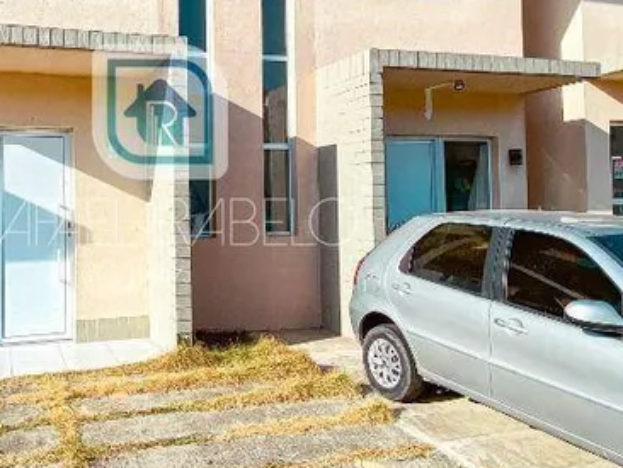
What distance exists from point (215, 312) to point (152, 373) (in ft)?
5.43

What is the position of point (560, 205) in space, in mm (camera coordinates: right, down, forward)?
(3514, -490, 10019)

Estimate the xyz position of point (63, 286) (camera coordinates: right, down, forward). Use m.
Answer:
(-2.91, 0.63, 6.33)

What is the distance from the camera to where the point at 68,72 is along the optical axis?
604 cm

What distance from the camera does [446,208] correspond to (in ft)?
29.3

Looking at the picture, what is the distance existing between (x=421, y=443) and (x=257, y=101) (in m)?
4.48

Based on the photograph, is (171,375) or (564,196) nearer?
(171,375)

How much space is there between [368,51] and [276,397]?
3879mm

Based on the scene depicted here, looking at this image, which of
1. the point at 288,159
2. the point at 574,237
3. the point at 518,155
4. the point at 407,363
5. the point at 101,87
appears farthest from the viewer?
the point at 518,155

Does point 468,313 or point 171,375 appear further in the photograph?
point 171,375

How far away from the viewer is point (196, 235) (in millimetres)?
7054

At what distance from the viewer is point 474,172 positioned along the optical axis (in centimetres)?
923

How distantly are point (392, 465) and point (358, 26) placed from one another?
575cm

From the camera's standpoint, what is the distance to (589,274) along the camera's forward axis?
158 inches

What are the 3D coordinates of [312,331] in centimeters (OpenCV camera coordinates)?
(-10, 120, 764)

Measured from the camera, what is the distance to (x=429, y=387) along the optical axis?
5.49m

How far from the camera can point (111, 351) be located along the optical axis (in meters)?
6.20

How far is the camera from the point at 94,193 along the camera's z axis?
20.8ft

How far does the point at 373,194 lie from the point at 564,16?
5251 millimetres

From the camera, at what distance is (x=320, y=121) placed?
764cm

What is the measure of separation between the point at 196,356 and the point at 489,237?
3027 millimetres

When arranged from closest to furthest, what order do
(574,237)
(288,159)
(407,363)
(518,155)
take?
(574,237) < (407,363) < (288,159) < (518,155)

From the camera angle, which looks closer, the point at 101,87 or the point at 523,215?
the point at 523,215
